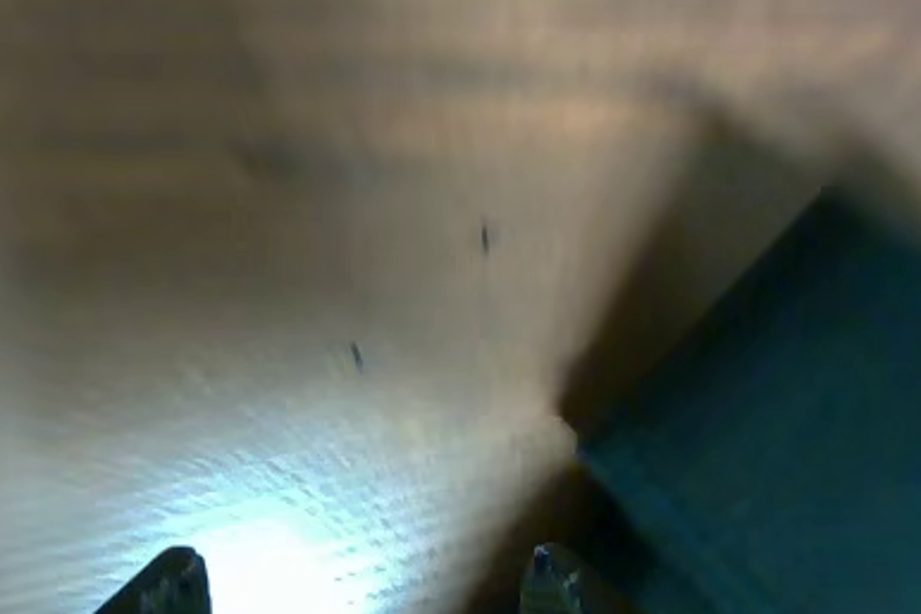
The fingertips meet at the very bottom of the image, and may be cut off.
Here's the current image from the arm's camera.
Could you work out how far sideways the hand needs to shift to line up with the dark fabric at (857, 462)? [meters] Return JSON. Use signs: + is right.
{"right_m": 0.103}
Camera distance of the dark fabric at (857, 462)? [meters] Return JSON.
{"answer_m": 0.161}
